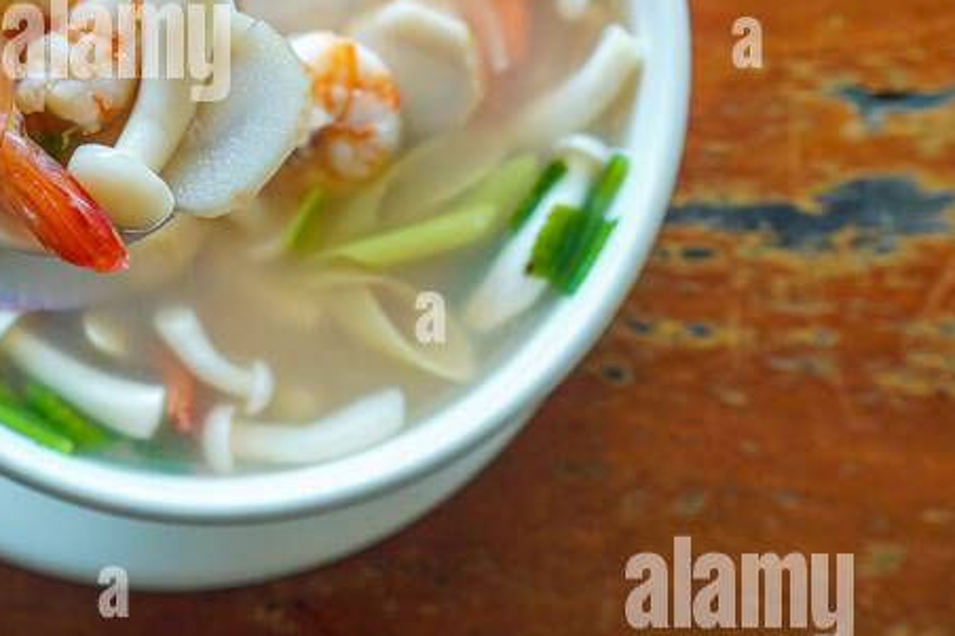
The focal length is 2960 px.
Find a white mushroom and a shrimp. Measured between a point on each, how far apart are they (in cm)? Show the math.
White mushroom: at (305, 438), depth ≈ 49.8 cm
Shrimp: at (36, 72), depth ≈ 47.0 cm
Offset across the image ≈ 7.5 cm
Depth offset = 49.8 - 47.0 = 2.8 cm
Total distance = √(offset across the image² + depth offset²) = √(7.5² + 2.8²) = 8.0 cm
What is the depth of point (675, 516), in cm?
55.1
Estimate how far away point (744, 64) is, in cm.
55.4
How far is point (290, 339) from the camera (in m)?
0.51
